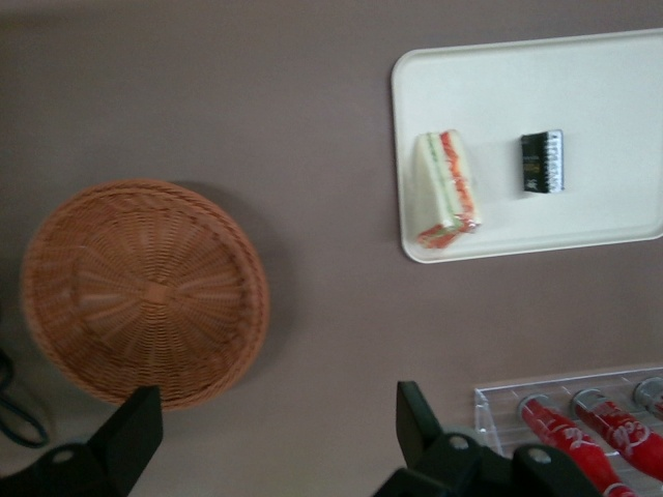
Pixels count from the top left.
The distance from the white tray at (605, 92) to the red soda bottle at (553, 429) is 44.2 centimetres.
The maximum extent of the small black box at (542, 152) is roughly 7.0 centimetres.
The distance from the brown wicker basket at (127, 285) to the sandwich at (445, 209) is 40.9 centimetres.
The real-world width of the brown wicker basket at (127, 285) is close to 29.1 centimetres.
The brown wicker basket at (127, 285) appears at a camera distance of 52.1 centimetres.
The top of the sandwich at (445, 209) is 11.2 centimetres above the table.
